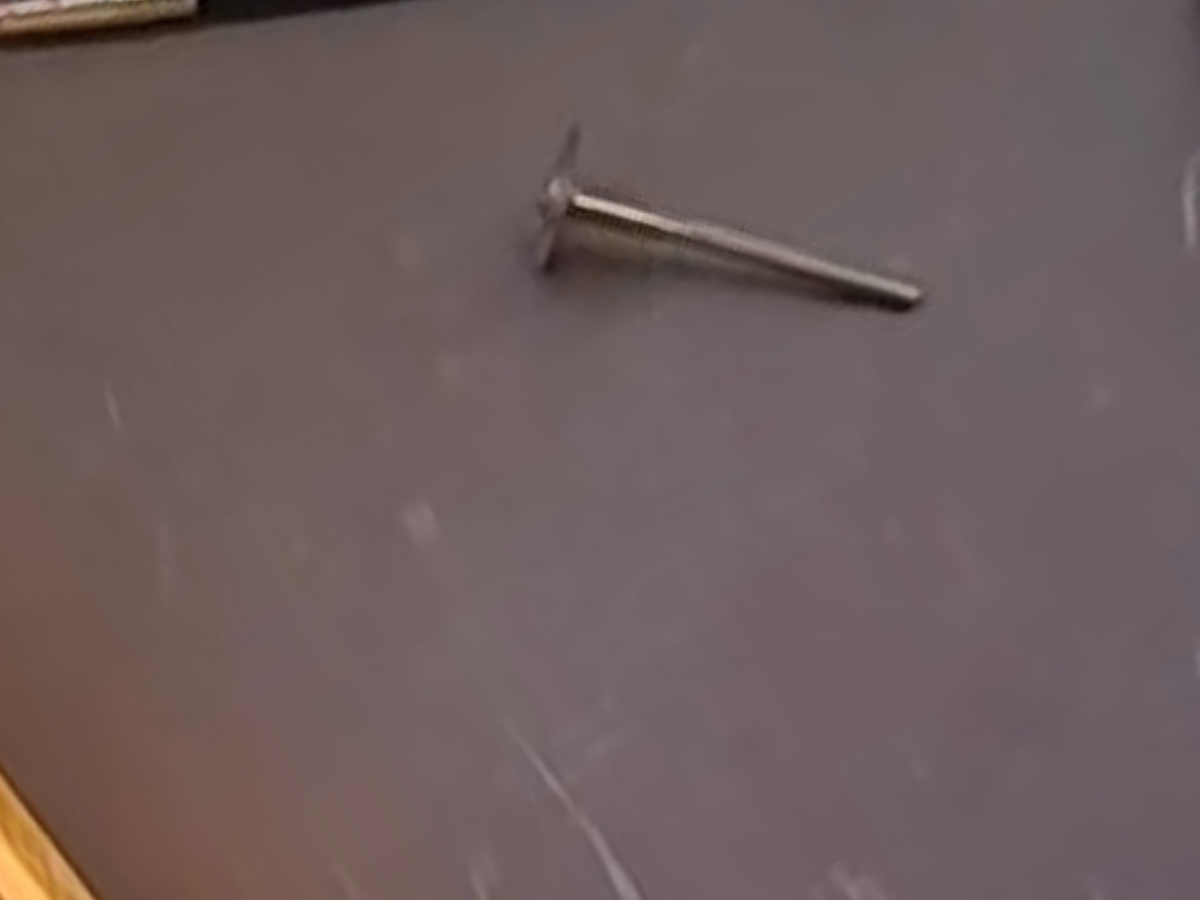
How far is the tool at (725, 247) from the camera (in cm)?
20.9
